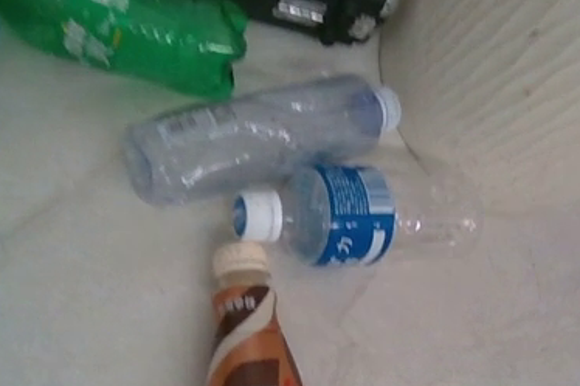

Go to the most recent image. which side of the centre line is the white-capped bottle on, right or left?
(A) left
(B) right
(B)
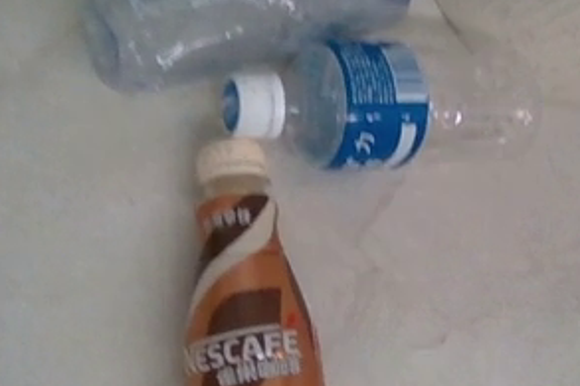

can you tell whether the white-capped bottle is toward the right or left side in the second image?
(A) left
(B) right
(B)
